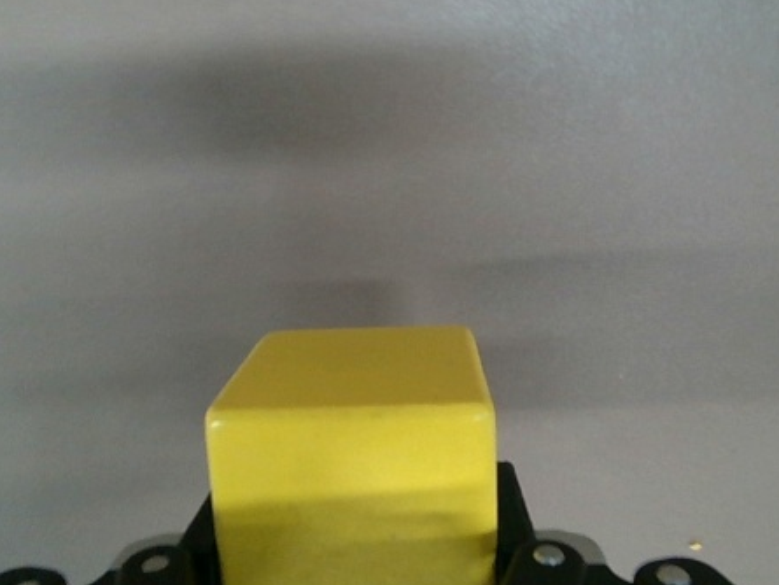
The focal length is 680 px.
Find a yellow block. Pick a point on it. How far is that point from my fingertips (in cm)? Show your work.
Where the fingertips would meet: pixel (369, 494), depth ~ 16.4 cm
Yellow block: pixel (352, 436), depth ~ 11.6 cm
Forward = object depth - fingertip depth = 11.6 - 16.4 = -4.8 cm
Right of the fingertips ~ 0.0 cm
Down from the fingertips ~ -2.7 cm
Distance = sqrt(forward**2 + right**2 + down**2) = sqrt((-4.8)**2 + 0.0**2 + (-2.7)**2) = 5.5 cm
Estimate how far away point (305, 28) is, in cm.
18.2
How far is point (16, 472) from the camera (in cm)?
22.4
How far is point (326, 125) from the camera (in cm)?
19.0
